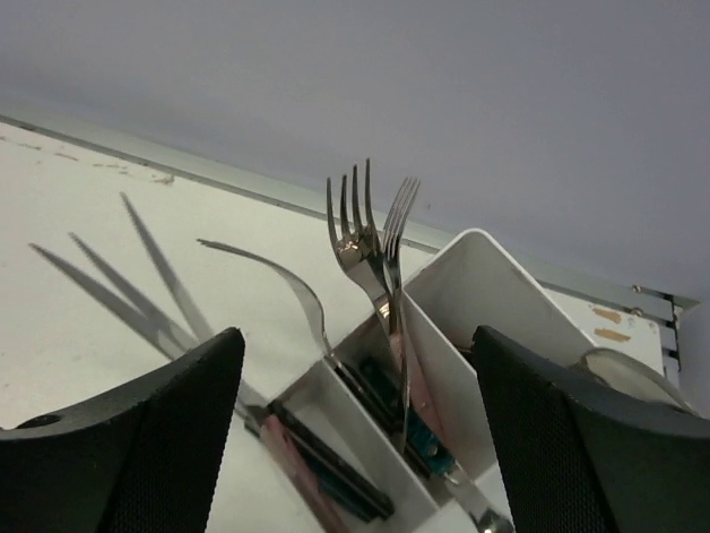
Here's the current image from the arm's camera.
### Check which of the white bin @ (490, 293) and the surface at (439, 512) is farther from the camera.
white bin @ (490, 293)

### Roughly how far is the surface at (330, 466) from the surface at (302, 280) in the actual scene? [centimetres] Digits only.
15.1

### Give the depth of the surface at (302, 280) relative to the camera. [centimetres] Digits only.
35.2

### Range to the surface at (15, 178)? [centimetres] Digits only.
36.2

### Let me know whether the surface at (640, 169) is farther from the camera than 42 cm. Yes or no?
no

